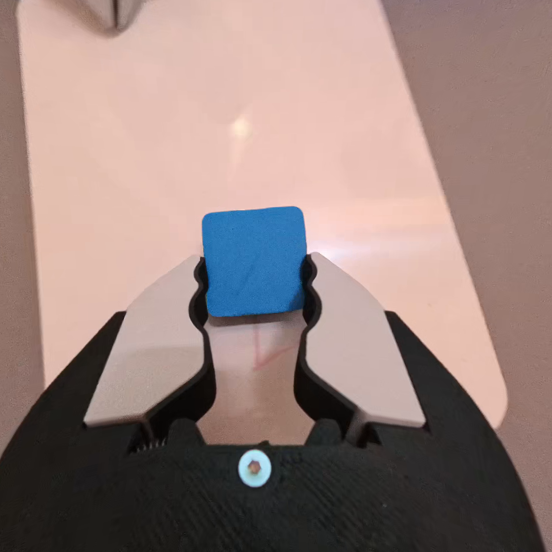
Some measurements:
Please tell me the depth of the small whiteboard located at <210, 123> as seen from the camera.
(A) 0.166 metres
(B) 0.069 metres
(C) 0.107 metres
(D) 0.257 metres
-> A
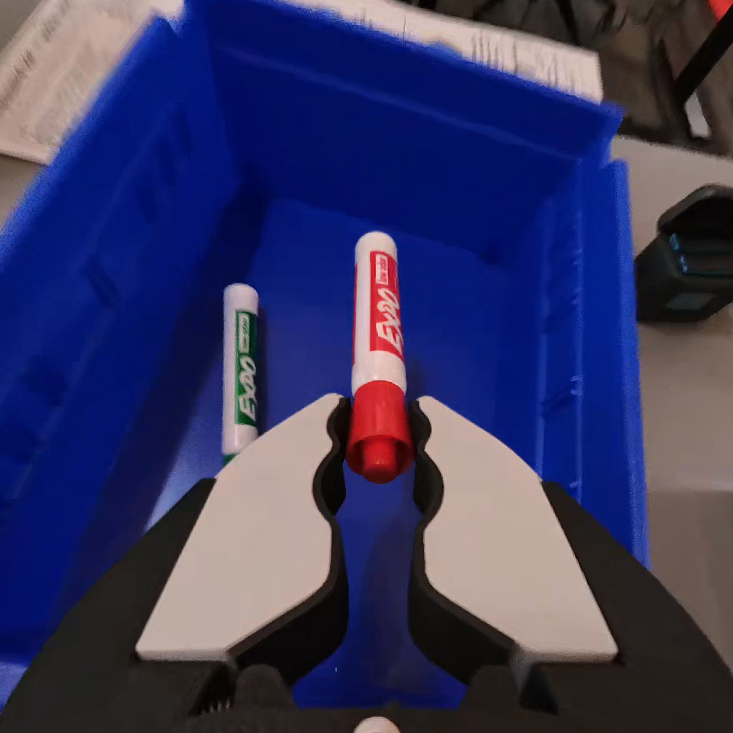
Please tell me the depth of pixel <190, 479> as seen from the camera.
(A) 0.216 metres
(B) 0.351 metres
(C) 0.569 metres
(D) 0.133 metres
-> A
